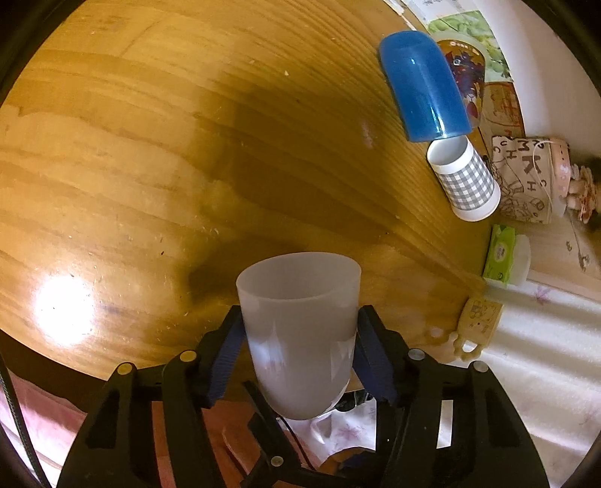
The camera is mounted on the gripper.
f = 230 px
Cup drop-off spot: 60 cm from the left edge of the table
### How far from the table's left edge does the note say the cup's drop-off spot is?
The note puts the drop-off spot 60 cm from the table's left edge.

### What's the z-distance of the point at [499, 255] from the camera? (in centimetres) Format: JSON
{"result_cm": 36.8}

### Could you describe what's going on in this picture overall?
A black gripper with dark blue pads holds a whitish, translucent cup over a glossy wooden surface. A blue cup-like item and a small grey-and-white checked cup lie toward the upper right, near other decorated items. Pale fabric shows at the lower right, and the view is wide with dark curved corners.

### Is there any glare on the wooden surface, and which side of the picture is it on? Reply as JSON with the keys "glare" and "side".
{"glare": true, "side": "left"}

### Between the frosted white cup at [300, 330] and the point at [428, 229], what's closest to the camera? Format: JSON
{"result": "frosted white cup at [300, 330]"}

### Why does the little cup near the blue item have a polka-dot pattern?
It doesn't have polka dots; its pattern is grey-and-white checks.

